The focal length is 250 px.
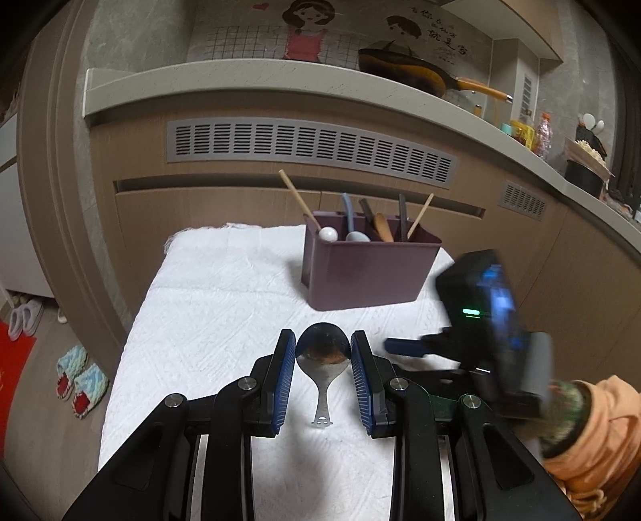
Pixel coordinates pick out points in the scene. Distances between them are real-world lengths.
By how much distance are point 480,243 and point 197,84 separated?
768 mm

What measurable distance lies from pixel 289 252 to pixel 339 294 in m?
0.152

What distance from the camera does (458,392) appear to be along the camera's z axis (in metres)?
0.133

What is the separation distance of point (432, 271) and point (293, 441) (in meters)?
0.397

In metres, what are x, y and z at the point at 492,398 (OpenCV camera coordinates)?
(0.106, 0.078, 0.110)

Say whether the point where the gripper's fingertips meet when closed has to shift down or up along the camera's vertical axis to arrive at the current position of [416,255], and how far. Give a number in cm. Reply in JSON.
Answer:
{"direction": "up", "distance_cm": 5.5}

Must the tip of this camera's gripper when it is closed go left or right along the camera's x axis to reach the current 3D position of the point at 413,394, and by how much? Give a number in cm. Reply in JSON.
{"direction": "right", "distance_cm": 3.2}

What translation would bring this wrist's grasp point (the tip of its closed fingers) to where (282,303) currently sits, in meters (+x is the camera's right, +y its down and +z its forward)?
(-0.052, 0.009, 0.196)

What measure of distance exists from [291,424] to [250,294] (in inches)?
7.35

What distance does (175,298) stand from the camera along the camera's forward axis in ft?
0.970

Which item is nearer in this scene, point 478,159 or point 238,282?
point 238,282

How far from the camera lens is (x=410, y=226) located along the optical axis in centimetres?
37.4

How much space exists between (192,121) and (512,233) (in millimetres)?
881

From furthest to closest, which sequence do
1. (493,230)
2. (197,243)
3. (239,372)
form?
(493,230) > (197,243) > (239,372)

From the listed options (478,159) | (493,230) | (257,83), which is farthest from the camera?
(493,230)

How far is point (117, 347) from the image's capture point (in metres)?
0.445

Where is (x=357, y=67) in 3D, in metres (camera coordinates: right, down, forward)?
(0.142, -0.813, 0.725)

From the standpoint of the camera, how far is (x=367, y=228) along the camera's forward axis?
35.2 centimetres

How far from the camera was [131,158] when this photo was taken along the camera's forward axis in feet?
1.097

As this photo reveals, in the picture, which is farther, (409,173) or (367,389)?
(409,173)

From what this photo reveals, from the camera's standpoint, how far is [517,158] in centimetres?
42.8

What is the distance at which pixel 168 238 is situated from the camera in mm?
437

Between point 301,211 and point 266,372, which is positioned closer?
point 266,372

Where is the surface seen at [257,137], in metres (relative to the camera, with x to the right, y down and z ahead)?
(-0.113, -0.234, 0.375)

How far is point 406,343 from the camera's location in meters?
0.237

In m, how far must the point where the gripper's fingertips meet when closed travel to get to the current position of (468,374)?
0.112

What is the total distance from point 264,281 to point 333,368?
10.33 inches
